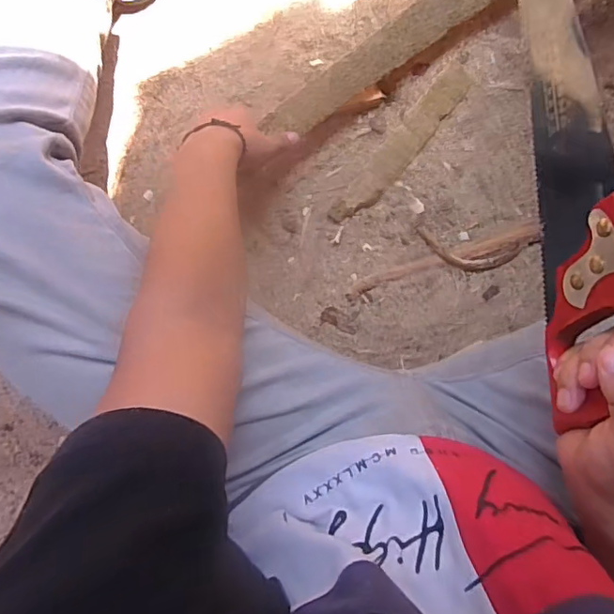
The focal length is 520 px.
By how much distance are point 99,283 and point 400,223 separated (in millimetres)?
400

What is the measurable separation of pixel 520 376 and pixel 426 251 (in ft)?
0.793

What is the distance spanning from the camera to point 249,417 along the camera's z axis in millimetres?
386

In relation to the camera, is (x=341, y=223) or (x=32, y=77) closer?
(x=32, y=77)

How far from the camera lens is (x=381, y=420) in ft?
1.345

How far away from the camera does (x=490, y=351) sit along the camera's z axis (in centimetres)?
47.8

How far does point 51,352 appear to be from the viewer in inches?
13.37

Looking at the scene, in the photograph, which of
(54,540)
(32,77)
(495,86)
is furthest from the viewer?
(495,86)

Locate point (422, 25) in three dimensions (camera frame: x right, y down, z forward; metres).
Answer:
(0.128, -0.313, 0.548)

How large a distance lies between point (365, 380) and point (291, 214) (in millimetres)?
273

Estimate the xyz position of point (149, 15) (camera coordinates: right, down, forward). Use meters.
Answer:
(-0.198, -0.369, 0.632)

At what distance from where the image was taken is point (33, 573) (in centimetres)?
20.4

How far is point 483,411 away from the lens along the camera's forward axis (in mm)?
432

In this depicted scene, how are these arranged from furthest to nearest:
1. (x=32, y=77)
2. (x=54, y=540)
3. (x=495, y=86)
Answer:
(x=495, y=86), (x=32, y=77), (x=54, y=540)

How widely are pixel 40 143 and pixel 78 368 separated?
0.507 feet

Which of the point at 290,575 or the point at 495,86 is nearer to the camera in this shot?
the point at 290,575

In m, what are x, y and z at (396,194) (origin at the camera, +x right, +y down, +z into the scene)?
(0.112, -0.141, 0.635)

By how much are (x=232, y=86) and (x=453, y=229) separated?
0.329 metres

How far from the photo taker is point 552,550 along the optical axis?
0.279 metres

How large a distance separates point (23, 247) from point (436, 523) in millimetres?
304

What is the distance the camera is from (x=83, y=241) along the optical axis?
13.81 inches

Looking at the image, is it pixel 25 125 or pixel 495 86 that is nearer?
pixel 25 125

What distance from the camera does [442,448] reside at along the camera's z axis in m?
0.360
